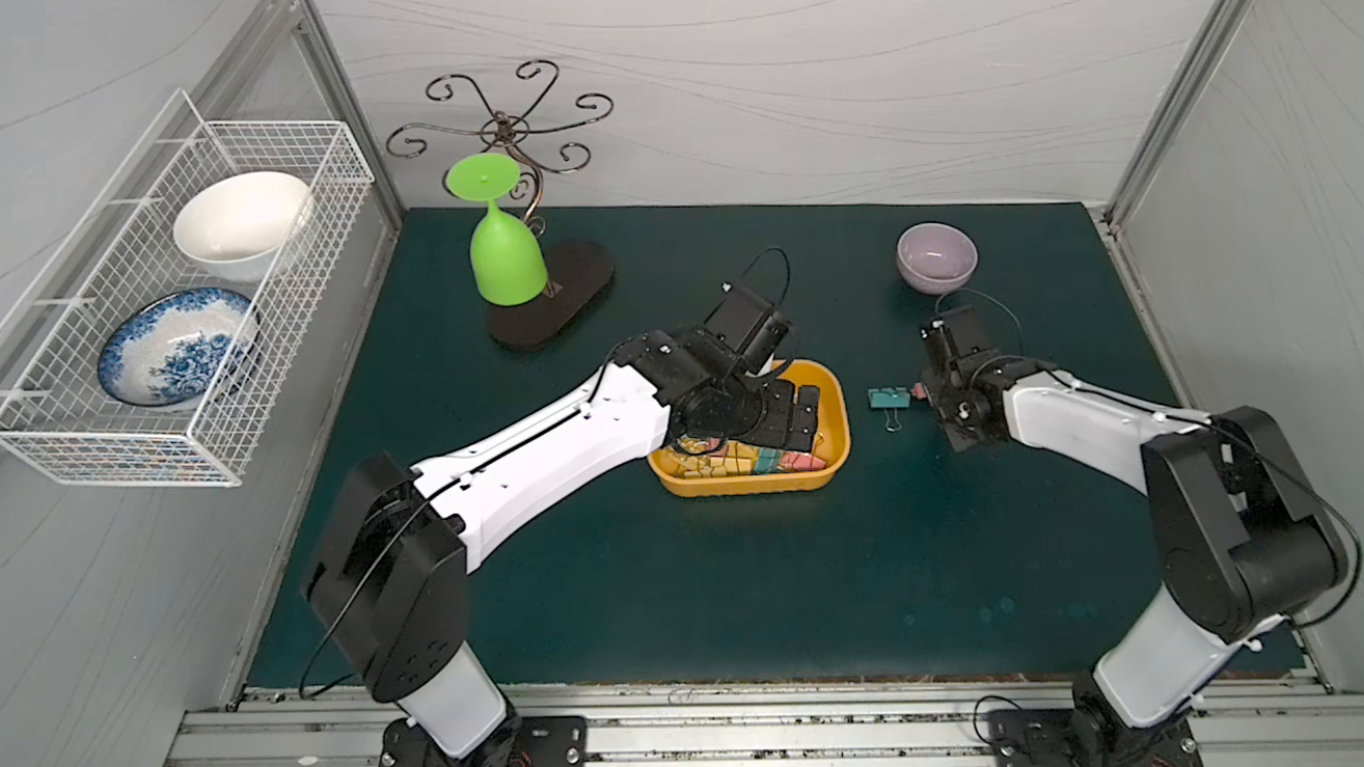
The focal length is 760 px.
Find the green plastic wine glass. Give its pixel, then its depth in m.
(510, 267), 0.870 m
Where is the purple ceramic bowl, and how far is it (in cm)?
(935, 257), 114.7 cm
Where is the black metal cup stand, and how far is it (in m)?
(577, 273), 1.139 m
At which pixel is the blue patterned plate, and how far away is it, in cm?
(168, 347), 65.9 cm
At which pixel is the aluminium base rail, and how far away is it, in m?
(580, 745), 0.749 m
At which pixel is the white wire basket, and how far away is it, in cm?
(176, 319), 65.8 cm
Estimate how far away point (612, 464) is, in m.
0.558
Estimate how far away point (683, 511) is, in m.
0.925
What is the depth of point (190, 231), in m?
0.717
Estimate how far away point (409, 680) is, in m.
0.451
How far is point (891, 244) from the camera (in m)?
1.122
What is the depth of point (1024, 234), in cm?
117.6
